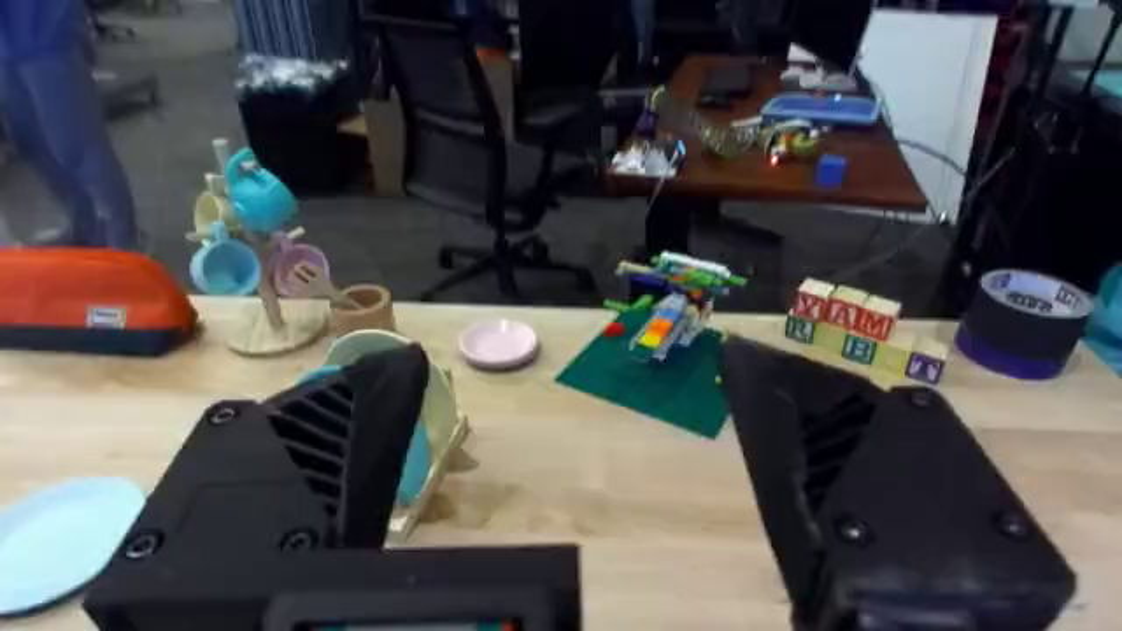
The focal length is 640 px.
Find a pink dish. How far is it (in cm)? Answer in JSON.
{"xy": [500, 342], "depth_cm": 66.0}
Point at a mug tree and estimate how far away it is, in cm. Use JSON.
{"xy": [265, 248], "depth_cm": 62.8}
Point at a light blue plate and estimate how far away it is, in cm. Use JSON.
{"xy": [62, 533], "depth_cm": 45.9}
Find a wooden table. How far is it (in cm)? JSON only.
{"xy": [579, 474], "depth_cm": 51.2}
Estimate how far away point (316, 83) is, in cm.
313.7
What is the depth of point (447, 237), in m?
2.928
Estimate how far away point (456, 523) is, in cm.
47.1
